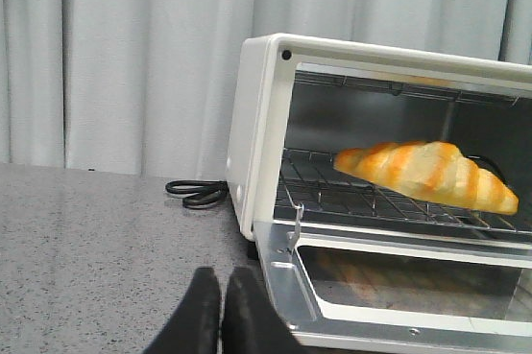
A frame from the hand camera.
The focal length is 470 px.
Should the end effector go left or right so it's aligned with the golden-orange croissant?
=> Right
What's the approach-axis offset to the golden-orange croissant from the fingertips? I need it in centimeters.
=> 27.9 centimetres
